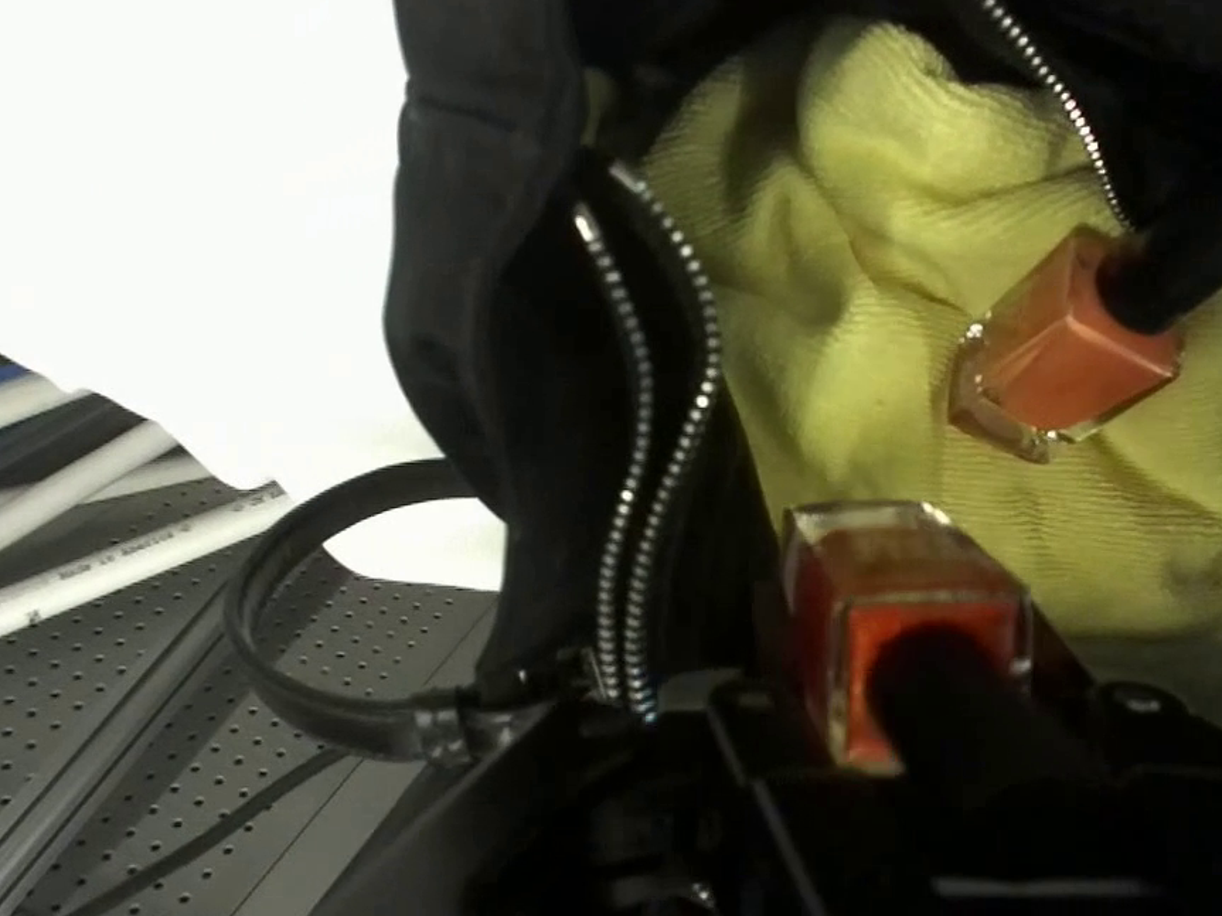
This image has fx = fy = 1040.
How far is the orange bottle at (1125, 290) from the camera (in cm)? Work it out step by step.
True size ~ 3.0 cm
Edges: (1071, 232), (1180, 349)
Size in pixels = sqrt((1180 - 1071)**2 + (349 - 232)**2) = 160 px
Distance from the camera = focal length * true size / size in pixels = 1040 * 3.0 / 160 = 19.5 cm
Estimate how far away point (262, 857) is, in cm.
87.1
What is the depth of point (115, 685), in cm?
85.7
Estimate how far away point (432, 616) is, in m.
1.113
